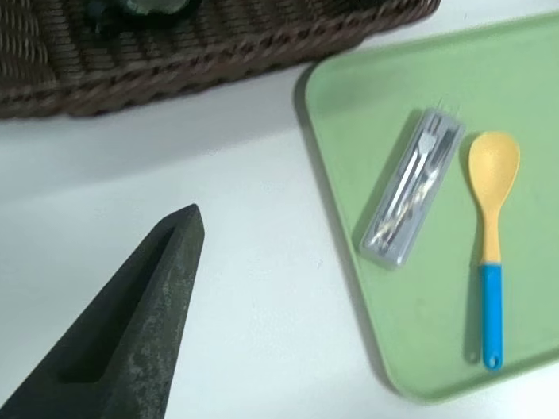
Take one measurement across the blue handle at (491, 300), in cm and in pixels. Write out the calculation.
True size ≈ 7.6 cm
Edge pixels: (491, 263), (492, 370)
Size in the image = √((492 − 491)² + (370 − 263)²) = 107 px
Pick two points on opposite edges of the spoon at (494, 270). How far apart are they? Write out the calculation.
True size ≈ 17.9 cm
Edge pixels: (494, 132), (494, 370)
Size in the image = 370 − 132 = 238 px
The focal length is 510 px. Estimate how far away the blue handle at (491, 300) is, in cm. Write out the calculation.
Depth = focal length × true size ÷ size in the image = 510 × 7.6 ÷ 107 = 36.2 cm
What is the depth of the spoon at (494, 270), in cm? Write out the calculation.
Depth = focal length × true size ÷ size in the image = 510 × 17.9 ÷ 238 = 38.4 cm
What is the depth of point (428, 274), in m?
0.382
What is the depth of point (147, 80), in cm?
28.1
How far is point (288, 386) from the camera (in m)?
0.357
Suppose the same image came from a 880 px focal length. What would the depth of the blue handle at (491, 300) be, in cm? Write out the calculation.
Depth = focal length × true size ÷ size in the image = 880 × 7.6 ÷ 107 = 62.5 cm
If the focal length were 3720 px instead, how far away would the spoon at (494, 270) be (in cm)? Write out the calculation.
Depth = focal length × true size ÷ size in the image = 3720 × 17.9 ÷ 238 = 279.8 cm
